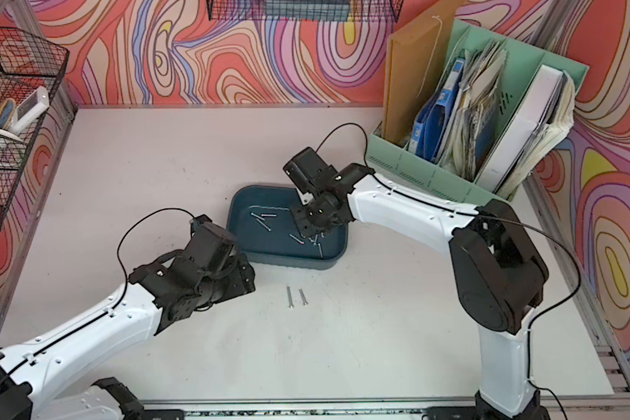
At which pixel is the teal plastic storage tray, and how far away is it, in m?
(259, 220), 1.004 m
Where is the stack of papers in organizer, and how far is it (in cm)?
(467, 146), 95.6 cm
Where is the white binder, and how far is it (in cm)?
(524, 125), 85.0 cm
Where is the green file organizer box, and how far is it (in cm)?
(496, 111), 101.6 cm
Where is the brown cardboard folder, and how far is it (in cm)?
(417, 59), 98.1 cm
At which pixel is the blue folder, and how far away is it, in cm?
(428, 129), 100.8 cm
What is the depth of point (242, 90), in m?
1.24
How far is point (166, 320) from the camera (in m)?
0.58
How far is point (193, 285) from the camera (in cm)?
64.1
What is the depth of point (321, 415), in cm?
78.3
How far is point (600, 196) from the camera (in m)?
0.92
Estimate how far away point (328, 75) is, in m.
1.21
